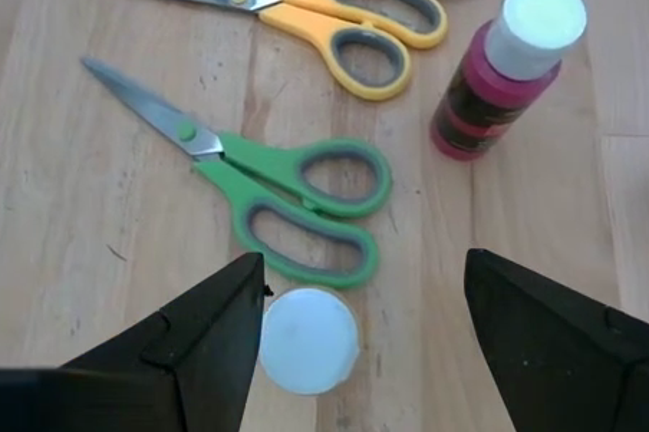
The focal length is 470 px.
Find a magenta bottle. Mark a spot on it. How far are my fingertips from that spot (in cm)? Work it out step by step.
Where the fingertips would meet: at (361, 265), depth ≈ 11.0 cm
Magenta bottle: at (507, 71), depth ≈ 16.1 cm
Forward = object depth - fingertip depth = 16.1 - 11.0 = 5.1 cm
Right of the fingertips ≈ 5.6 cm
Down from the fingertips ≈ -5.9 cm
Total distance = √(forward² + right² + down²) = √(5.1² + 5.6² + (-5.9)²) = 9.6 cm
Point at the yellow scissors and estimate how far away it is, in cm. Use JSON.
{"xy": [306, 9], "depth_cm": 25.7}
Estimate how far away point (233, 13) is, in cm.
26.5
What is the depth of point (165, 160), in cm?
24.1
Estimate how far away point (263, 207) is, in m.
0.229
